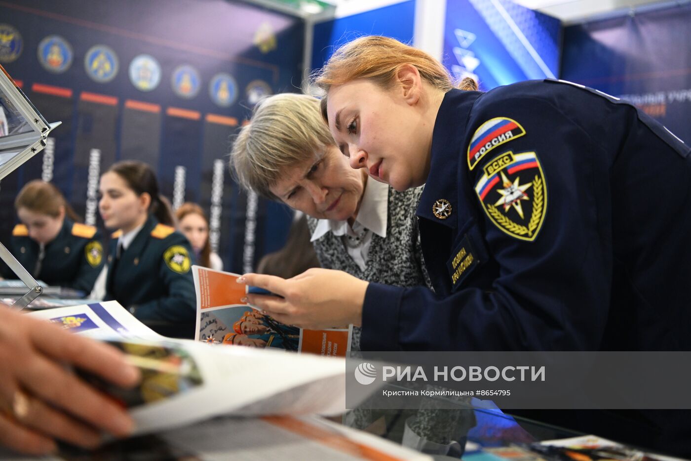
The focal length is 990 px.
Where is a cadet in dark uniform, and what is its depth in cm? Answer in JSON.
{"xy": [146, 251], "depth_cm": 300.9}
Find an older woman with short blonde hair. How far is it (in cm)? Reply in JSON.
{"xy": [329, 193], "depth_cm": 184.1}
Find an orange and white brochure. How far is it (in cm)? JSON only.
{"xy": [251, 322], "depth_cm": 150.6}
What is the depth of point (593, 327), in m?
1.161
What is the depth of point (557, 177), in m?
1.158
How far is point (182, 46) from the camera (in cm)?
410.9
